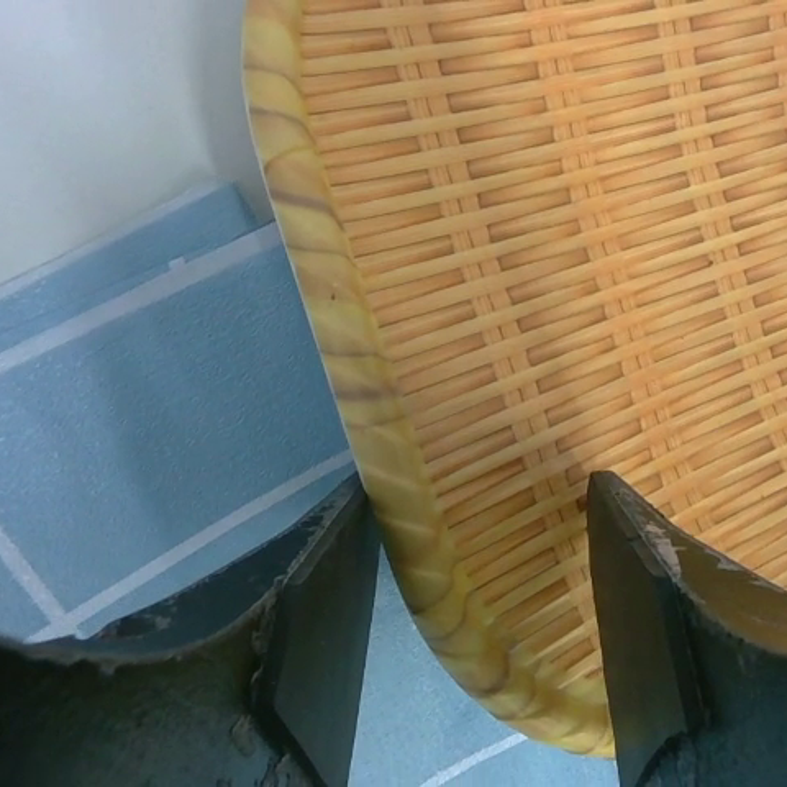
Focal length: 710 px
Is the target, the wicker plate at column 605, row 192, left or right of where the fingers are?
From what I can see, right.
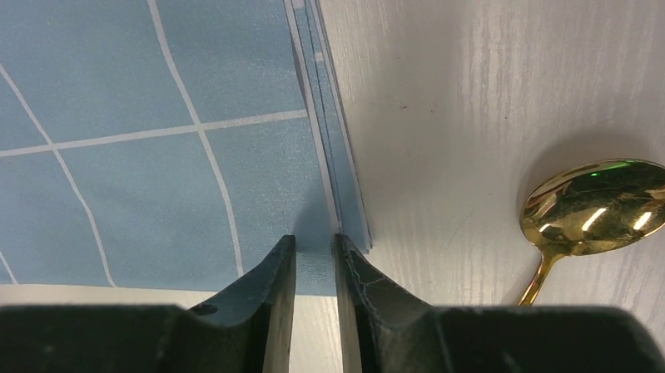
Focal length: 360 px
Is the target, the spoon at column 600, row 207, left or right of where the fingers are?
From what I can see, right.
